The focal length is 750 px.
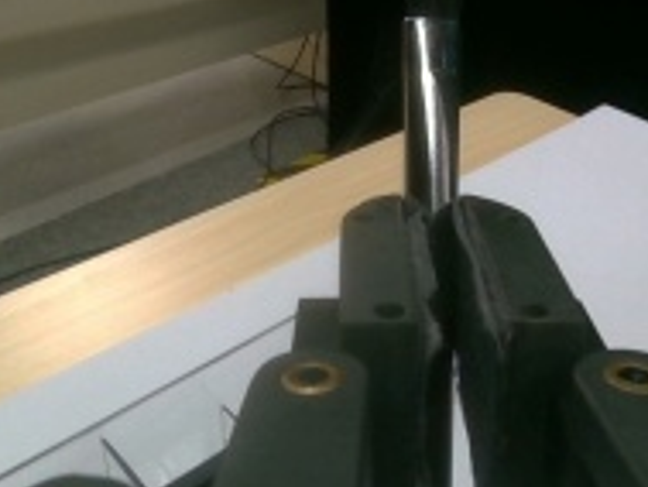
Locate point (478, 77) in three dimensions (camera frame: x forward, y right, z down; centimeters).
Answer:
(151.1, 32.0, -34.4)

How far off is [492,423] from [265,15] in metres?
1.821

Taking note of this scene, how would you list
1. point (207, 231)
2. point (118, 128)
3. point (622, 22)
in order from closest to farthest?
point (207, 231)
point (622, 22)
point (118, 128)

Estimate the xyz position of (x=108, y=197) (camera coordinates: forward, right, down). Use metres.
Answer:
(1.756, -0.500, -0.110)

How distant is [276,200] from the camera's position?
54.2 cm

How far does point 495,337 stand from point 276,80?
7.023 ft

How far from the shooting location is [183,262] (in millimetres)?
480

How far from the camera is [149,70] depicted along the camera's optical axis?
164.1 centimetres

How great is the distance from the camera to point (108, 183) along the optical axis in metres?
1.794

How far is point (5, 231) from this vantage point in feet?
5.335

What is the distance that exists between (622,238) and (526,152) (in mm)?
118

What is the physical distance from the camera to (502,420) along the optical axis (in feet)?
0.262

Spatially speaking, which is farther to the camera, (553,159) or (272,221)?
(553,159)

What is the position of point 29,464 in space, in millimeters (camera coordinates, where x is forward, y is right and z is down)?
(321, -123, 92)

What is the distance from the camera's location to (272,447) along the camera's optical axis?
6.2 cm

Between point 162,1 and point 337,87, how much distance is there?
42.6 cm

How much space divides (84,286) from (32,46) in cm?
112.8

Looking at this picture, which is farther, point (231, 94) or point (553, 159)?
point (231, 94)

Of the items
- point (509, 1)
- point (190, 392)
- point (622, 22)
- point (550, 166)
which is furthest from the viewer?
point (509, 1)

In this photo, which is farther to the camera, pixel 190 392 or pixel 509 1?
pixel 509 1

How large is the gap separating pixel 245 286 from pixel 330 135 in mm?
1181

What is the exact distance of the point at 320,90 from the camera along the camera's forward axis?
216.1 centimetres

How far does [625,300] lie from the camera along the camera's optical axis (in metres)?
0.428
